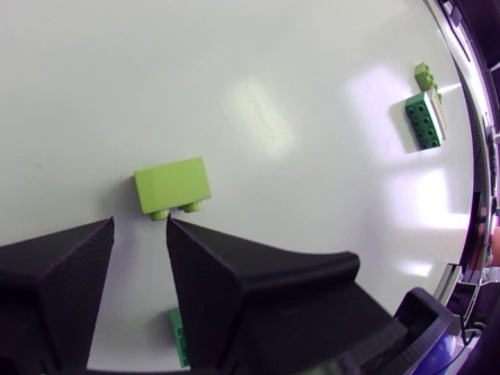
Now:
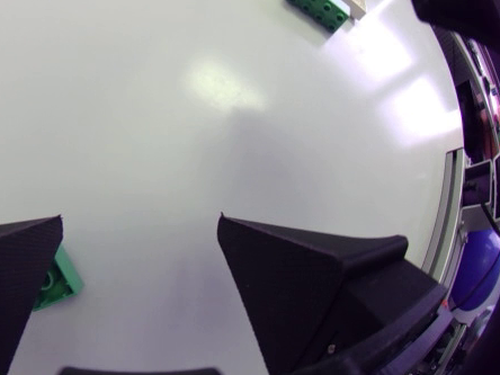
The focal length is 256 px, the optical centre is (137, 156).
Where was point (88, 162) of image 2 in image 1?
[266, 224]
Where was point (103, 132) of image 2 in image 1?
[285, 197]
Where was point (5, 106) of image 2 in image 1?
[186, 124]
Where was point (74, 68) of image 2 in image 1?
[271, 114]
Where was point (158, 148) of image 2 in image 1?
[317, 224]
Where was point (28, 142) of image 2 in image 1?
[212, 183]
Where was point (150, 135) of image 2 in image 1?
[315, 212]
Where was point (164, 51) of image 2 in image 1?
[339, 131]
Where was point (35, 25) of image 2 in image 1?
[228, 33]
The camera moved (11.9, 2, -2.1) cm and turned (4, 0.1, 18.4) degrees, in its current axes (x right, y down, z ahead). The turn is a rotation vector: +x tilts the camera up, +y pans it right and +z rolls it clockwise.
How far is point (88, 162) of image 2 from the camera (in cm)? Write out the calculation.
Same point in image 1: (266, 224)
Lens distortion: too large to triangulate
Depth by eye ≈ 15.7 cm
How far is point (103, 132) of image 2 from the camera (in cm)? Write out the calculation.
Same point in image 1: (285, 197)
Lens distortion: too large to triangulate
Depth by eye ≈ 16.1 cm
